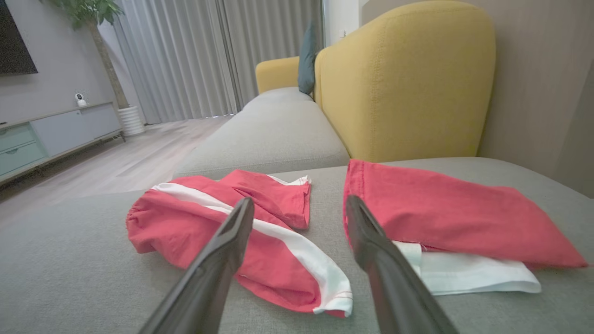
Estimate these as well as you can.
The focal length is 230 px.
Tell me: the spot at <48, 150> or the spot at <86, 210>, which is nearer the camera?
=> The spot at <86, 210>
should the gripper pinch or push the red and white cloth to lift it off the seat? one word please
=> pinch
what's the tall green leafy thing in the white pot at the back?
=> a potted plant
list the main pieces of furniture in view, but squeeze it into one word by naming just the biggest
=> sofa
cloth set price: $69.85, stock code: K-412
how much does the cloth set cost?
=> $69.85
